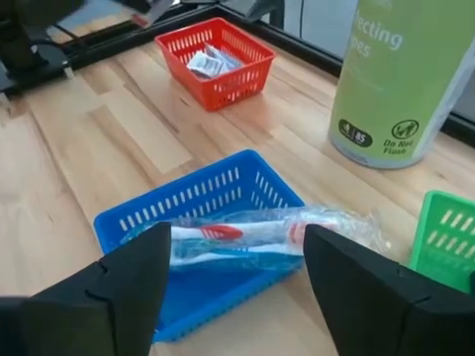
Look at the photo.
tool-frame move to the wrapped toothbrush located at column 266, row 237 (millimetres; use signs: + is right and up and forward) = [+25, -58, +95]
